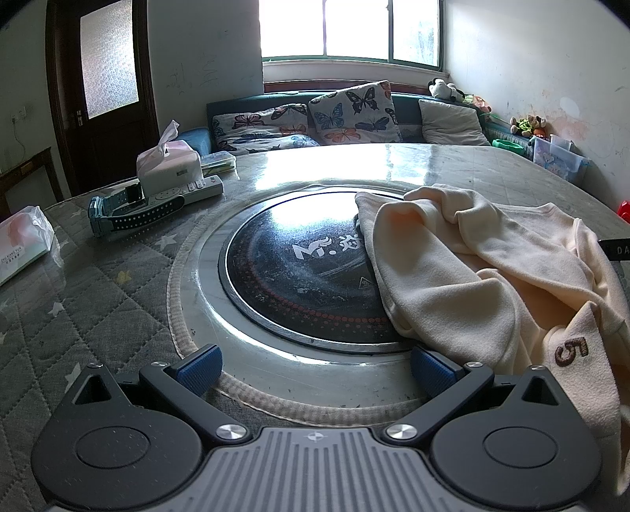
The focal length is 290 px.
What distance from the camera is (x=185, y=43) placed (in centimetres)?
133.7

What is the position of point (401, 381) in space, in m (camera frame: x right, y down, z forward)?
(0.046, 0.057, 0.147)

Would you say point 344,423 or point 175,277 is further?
point 175,277

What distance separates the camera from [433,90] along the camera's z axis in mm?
2012

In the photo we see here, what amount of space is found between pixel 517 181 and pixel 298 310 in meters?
0.474

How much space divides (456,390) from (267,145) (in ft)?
5.525

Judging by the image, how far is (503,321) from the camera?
0.413ft

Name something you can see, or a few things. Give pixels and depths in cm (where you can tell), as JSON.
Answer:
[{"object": "tissue box", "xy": [169, 166], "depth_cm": 32.9}, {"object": "tissue pack", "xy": [24, 244]}, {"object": "round black hotplate", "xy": [299, 272], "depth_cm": 22.8}, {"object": "blue watch", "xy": [130, 213], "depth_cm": 29.6}, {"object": "remote", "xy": [197, 191], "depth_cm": 32.6}, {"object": "cream sweatshirt", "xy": [484, 272]}]

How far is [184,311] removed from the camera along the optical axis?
0.626 ft

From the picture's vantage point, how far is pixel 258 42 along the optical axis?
1513mm

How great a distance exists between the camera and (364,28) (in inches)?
82.97

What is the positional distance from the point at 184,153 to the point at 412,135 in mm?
2111

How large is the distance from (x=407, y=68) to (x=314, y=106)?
1.508m

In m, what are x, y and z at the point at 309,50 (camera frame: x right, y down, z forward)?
(-0.073, -2.139, 2.161)

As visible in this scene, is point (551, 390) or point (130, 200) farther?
point (130, 200)

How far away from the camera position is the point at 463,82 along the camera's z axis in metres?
2.274

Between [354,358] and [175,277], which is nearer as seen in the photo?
[354,358]

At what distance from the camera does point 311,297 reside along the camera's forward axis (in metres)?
0.205
